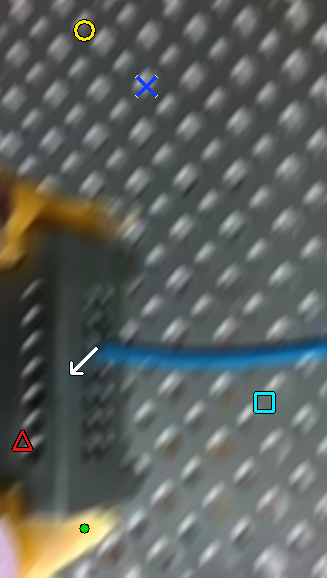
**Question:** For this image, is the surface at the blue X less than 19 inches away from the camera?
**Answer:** yes

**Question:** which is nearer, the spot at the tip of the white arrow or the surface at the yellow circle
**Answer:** The spot at the tip of the white arrow is closest.

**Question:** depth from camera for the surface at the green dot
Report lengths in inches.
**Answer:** That's 4.9 inches.

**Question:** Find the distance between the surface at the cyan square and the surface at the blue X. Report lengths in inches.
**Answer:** My estimate is 5.4 inches.

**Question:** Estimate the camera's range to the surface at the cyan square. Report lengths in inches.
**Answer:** The surface at the cyan square sits about 11.1 inches away.

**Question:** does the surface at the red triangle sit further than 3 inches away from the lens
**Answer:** yes

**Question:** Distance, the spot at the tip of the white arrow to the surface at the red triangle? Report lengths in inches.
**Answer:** Best guess: 0.5 inches.

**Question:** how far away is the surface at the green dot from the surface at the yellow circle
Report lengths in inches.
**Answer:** I'd say 10.4 inches.

